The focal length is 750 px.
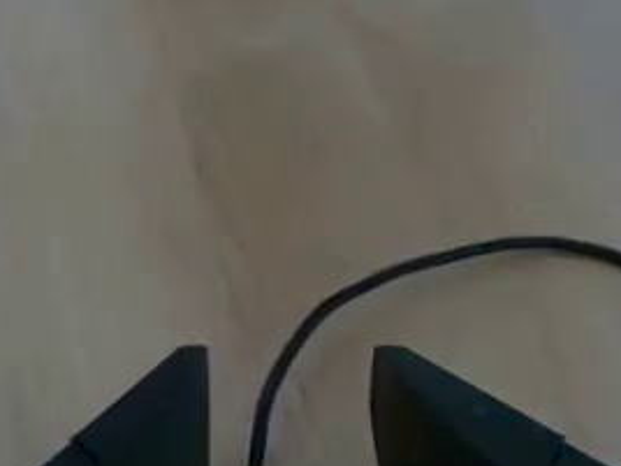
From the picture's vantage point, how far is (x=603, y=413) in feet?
0.429

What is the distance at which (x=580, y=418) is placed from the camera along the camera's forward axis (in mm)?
130

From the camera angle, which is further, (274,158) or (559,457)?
(274,158)

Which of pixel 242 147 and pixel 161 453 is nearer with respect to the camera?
pixel 161 453

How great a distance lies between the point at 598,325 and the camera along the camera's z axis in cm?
14.0

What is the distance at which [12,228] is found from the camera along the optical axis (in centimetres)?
15.1

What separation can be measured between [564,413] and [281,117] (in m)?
0.083

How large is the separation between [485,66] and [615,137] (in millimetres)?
32

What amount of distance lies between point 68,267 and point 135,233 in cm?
1.5

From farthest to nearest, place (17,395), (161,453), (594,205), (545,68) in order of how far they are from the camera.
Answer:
(545,68) → (594,205) → (17,395) → (161,453)

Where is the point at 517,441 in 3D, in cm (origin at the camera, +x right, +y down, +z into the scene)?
(2.0, 2.1, 7.7)

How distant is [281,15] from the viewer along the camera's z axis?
0.188 meters

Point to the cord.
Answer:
(522, 244)

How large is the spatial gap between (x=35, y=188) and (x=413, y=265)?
80 millimetres

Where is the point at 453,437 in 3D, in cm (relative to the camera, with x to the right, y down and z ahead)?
(1.4, 2.1, 7.8)

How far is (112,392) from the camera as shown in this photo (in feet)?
0.429

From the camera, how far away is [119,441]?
7.2cm

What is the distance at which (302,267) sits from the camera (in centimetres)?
14.6
